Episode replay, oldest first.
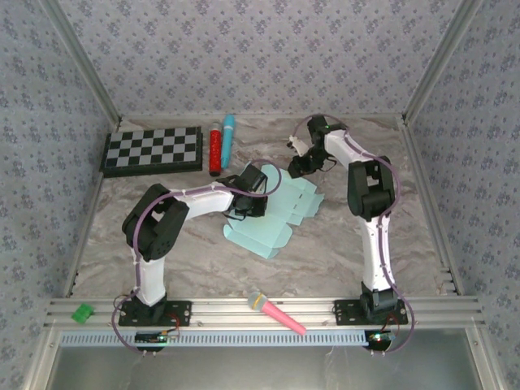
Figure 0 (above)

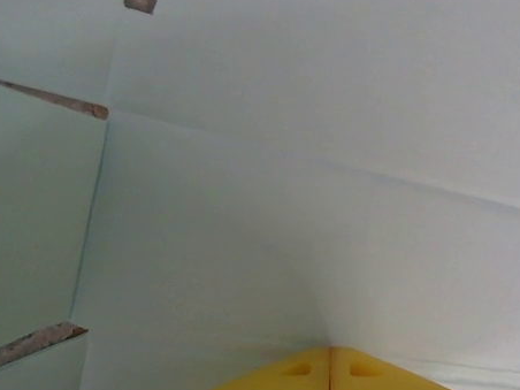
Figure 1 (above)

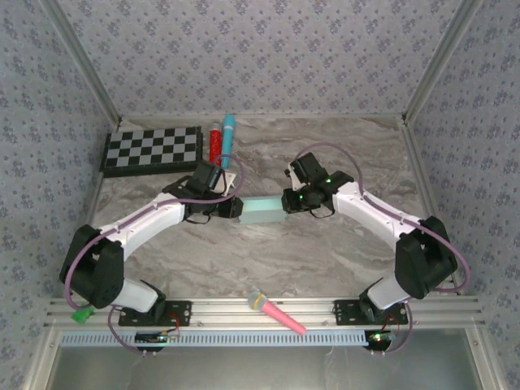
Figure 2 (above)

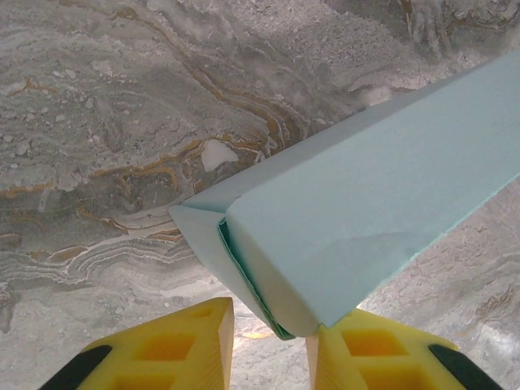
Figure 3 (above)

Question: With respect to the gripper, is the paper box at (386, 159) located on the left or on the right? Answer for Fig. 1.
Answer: Right.

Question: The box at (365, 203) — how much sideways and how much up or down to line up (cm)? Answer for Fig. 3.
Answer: 2.6 cm right, then 3.3 cm up.

